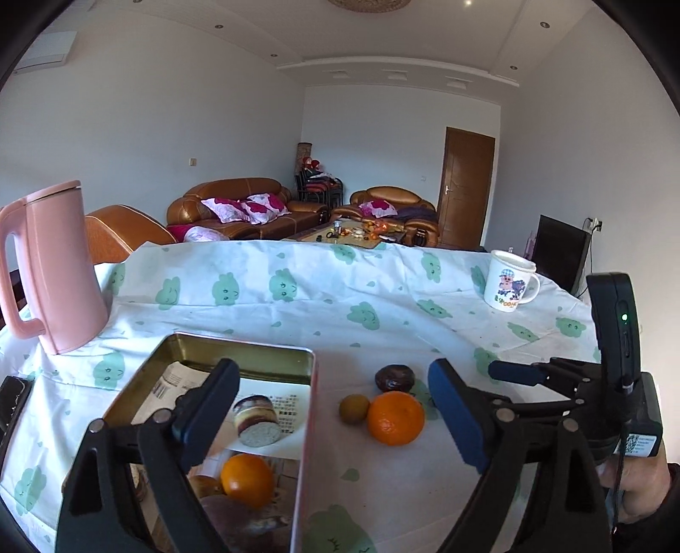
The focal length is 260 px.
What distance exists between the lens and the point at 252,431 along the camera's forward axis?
0.544 feet

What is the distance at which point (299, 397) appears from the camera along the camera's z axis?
223mm

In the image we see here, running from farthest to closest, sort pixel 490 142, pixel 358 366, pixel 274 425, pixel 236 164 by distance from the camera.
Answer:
pixel 490 142 > pixel 236 164 > pixel 358 366 > pixel 274 425

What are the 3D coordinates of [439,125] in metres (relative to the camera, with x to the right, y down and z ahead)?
(1.798, -2.791, 3.477)

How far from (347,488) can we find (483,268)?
523mm

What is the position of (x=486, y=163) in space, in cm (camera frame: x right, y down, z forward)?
(261.0, -215.8, 345.3)

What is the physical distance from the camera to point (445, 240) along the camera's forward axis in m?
4.128

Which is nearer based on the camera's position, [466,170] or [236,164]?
[236,164]

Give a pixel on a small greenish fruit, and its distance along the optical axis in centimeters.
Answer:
(354, 409), 19.9 centimeters

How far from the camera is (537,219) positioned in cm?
222.9

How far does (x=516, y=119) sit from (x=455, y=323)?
13.726 ft

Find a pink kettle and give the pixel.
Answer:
(51, 272)

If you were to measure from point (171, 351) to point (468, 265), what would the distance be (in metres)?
0.549

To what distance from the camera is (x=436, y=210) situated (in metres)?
4.033

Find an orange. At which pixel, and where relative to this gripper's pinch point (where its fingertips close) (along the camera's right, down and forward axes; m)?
(395, 418), offset (0.047, 0.060, 0.044)

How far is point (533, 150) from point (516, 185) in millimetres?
655

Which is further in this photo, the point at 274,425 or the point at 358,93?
the point at 358,93

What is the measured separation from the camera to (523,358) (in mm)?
287

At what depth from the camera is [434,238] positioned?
326.4 cm

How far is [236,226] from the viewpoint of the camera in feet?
7.020
